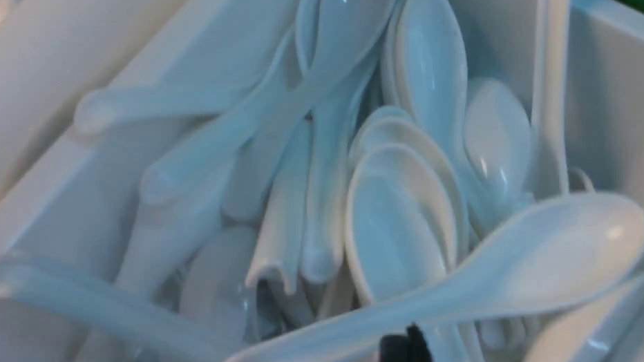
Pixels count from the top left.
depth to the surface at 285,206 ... 23.5 cm.
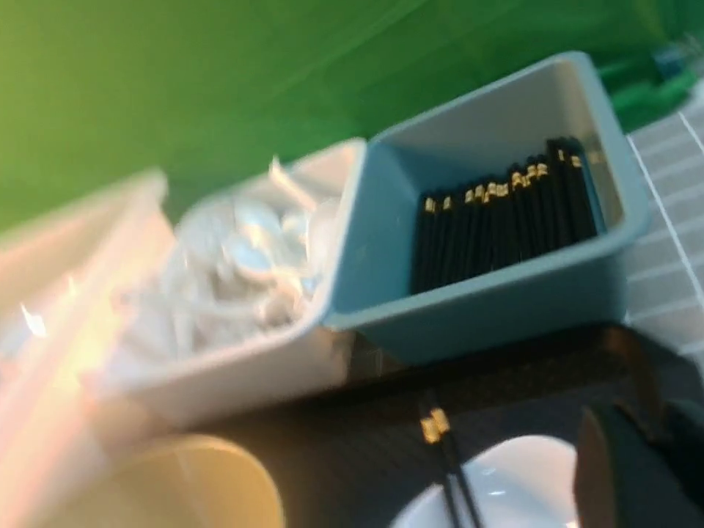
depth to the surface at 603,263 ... 39.1 cm.
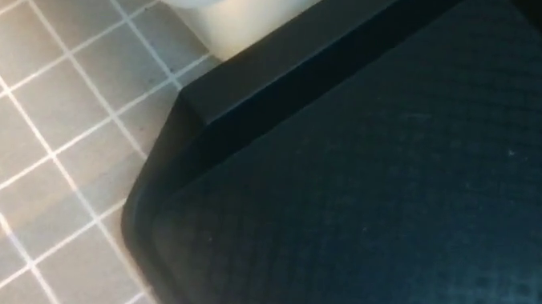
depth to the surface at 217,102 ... 38.4 cm.
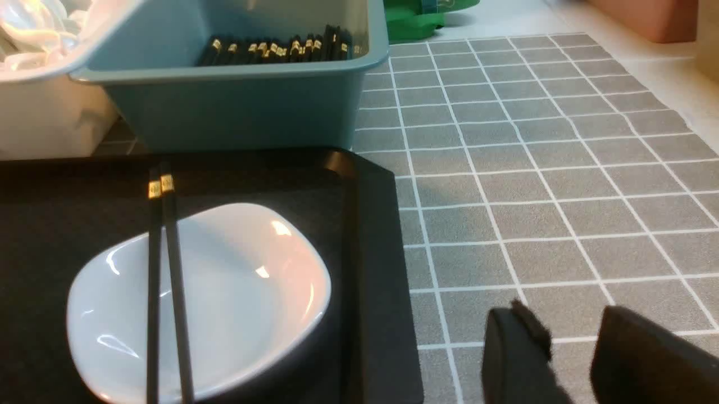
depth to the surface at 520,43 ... 59.6 cm.
